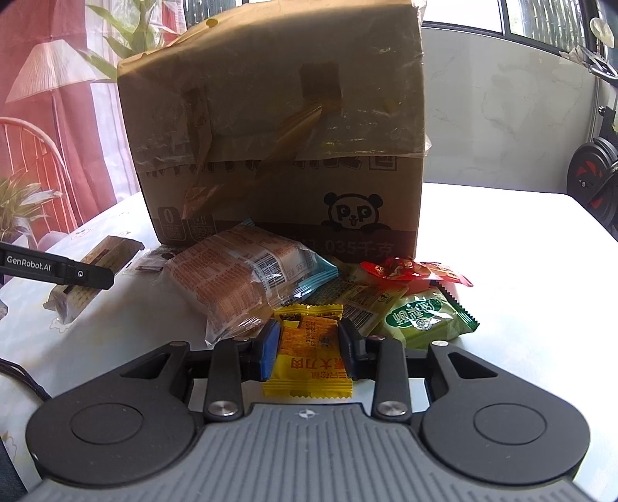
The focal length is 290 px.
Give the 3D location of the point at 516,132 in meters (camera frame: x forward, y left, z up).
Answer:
(1.153, -1.136, 0.673)

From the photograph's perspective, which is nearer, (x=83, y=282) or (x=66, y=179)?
(x=83, y=282)

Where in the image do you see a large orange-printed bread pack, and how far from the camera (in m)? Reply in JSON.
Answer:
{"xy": [240, 282], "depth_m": 0.179}

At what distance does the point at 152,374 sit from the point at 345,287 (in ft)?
0.516

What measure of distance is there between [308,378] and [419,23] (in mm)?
224

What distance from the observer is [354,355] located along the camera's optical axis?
9.7 cm

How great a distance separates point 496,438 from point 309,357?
93mm

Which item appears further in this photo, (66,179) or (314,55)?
(66,179)

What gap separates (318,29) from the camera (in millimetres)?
150

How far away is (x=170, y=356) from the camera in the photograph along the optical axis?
7.8 cm

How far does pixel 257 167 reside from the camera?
8.57 inches

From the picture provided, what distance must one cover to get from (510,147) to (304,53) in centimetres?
159.6

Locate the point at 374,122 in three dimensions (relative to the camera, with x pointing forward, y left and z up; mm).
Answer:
(181, -46, 93)

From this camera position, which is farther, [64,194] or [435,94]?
[435,94]

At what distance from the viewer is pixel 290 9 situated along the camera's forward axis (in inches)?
5.69

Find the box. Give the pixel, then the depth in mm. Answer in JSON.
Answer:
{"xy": [278, 135], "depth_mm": 182}

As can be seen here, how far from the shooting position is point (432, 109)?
1.224m

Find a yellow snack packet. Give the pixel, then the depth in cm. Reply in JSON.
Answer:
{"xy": [309, 363], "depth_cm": 12.3}

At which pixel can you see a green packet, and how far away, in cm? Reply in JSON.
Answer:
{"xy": [425, 317], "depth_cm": 16.6}

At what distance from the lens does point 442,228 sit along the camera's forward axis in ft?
0.963

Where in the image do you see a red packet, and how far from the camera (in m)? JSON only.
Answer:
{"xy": [410, 270], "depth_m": 0.197}

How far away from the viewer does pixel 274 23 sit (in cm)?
15.3
